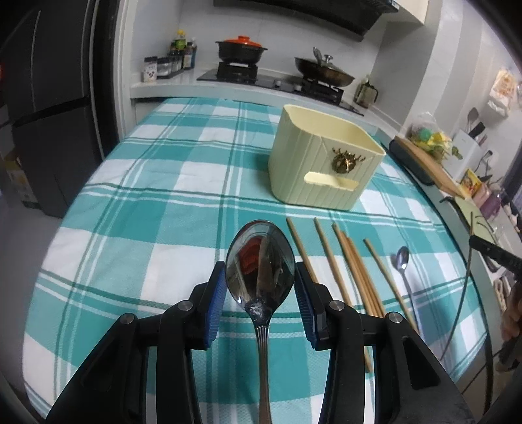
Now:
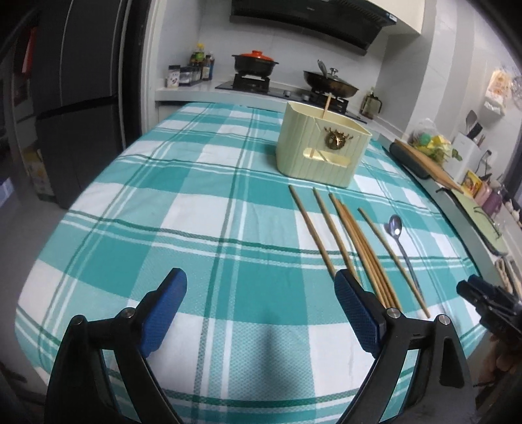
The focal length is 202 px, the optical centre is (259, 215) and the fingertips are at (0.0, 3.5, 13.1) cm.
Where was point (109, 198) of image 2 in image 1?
[79, 253]
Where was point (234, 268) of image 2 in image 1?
[231, 348]
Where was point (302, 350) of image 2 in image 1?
[305, 418]
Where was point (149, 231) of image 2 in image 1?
[129, 304]
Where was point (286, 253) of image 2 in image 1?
[287, 320]
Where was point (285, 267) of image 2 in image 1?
[287, 339]
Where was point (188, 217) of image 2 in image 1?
[169, 282]
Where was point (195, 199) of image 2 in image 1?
[175, 252]
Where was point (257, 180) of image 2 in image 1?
[248, 214]
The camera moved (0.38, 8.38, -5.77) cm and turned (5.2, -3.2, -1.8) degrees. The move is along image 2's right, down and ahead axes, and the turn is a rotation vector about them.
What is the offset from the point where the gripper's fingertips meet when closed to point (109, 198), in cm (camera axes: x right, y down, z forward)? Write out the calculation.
In image 1: (79, 253)
Lens distortion: too large to triangulate
Depth ≈ 24.4 cm
Right of the camera ≈ -22.7 cm
Down from the camera ≈ -2.7 cm
Offset = (right, down, depth) − fingertips = (-22.7, -2.7, 24.4) − (0.0, 3.5, 13.1) = (-22.7, -6.2, 11.3) cm
Is that point where the fingertips would close? no
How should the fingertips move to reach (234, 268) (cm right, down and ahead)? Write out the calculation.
In image 1: (231, 348)
Lens distortion: too large to triangulate
Depth ≈ 20.8 cm
Right of the camera = (x − centre x) × depth / focal length = (234 − 259) × 20.8 / 202 = -2.6 cm
Down from the camera = (y − centre y) × depth / focal length = (268 − 215) × 20.8 / 202 = 5.5 cm
Offset = (right, down, depth) − fingertips = (-2.6, 5.5, 20.8) − (0.0, 3.5, 13.1) = (-2.6, 2.0, 7.7) cm
Is that point where the fingertips would close? no
